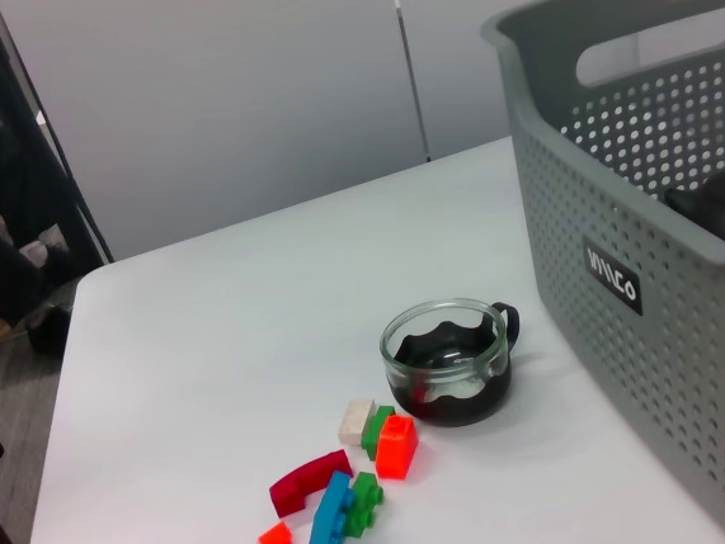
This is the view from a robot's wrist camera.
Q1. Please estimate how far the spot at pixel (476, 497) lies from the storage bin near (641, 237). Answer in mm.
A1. 166 millimetres

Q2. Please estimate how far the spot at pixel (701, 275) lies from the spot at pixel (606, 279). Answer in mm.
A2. 86 millimetres

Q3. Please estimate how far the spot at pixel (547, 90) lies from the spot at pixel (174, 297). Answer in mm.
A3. 366 millimetres

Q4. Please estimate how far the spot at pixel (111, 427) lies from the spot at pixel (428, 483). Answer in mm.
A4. 240 millimetres

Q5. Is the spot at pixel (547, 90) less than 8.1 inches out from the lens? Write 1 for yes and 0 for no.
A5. 0

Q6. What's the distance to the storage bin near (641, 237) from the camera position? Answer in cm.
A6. 32.8 centimetres

